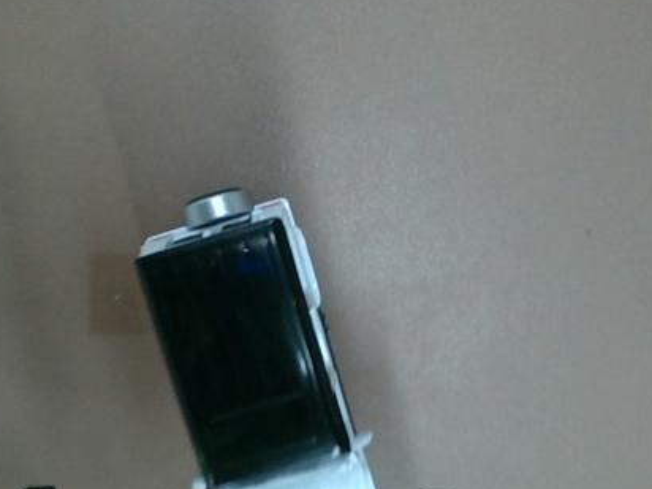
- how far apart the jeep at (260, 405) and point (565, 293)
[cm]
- 12.6 centimetres.
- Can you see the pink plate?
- Nope.
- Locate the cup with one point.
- No cup in view.
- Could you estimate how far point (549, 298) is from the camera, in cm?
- 22.9 centimetres.
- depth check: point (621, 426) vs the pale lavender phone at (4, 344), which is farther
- Not in this picture.
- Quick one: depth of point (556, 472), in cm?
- 23.1 centimetres.
